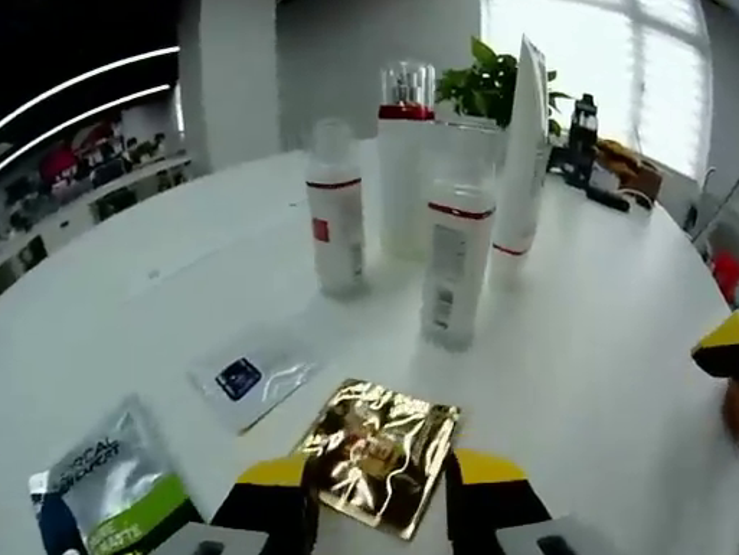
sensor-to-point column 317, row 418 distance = 13.1 centimeters
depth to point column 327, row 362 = 16.4 centimeters
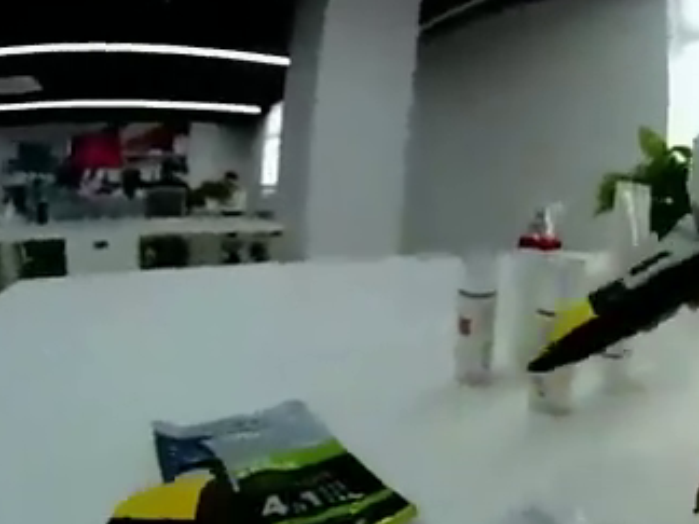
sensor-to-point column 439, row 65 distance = 358.3 centimeters
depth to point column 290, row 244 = 298.4 centimeters
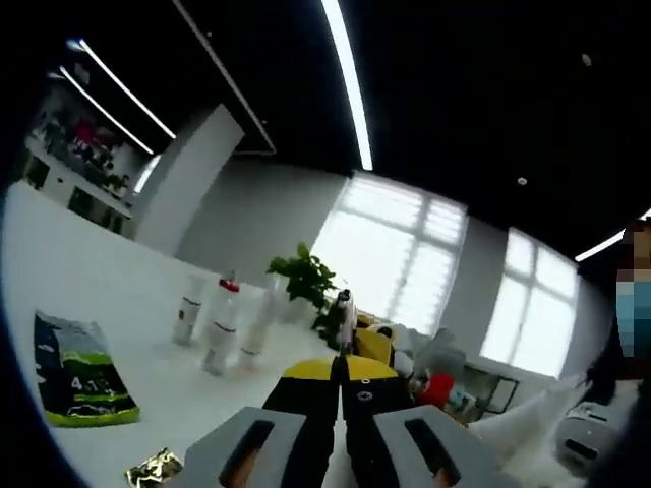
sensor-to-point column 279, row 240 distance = 265.5 centimeters
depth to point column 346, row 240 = 252.6 centimeters
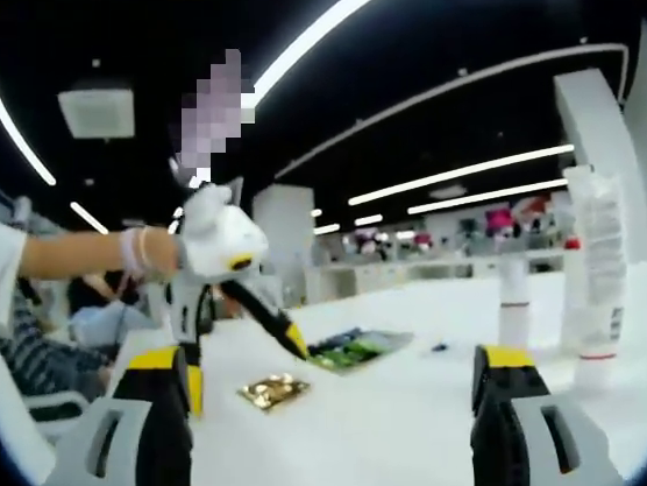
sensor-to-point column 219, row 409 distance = 18.4 centimeters
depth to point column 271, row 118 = 301.0 centimeters
